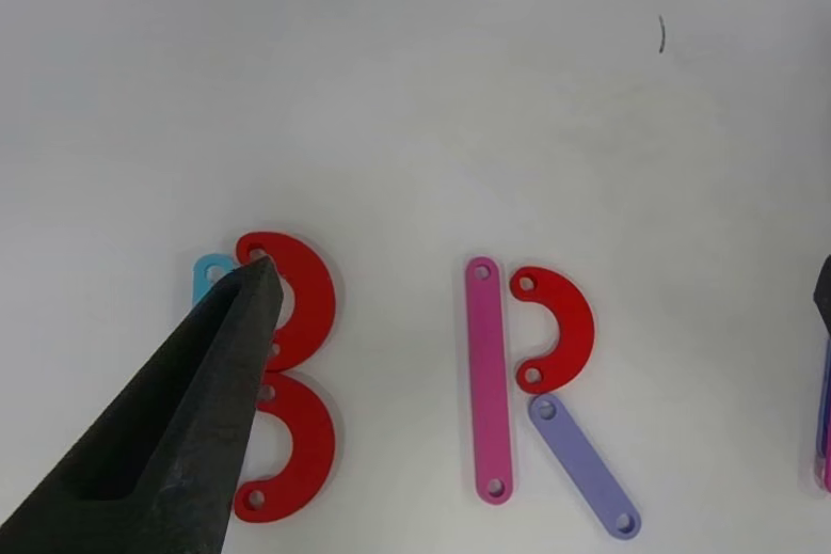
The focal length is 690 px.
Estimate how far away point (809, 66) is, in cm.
45.3
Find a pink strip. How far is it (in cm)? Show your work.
Pixel: (491, 422)
Endpoints: (481, 256), (495, 503)
Span in pixels = sqrt((495 - 481)^2 + (503 - 256)^2) = 247 px
True span: about 13.0 cm
Depth = focal length * true span / span in pixels = 690 * 13.0 / 247 = 36.3 cm
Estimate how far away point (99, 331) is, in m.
0.34
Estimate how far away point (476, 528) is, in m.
0.35
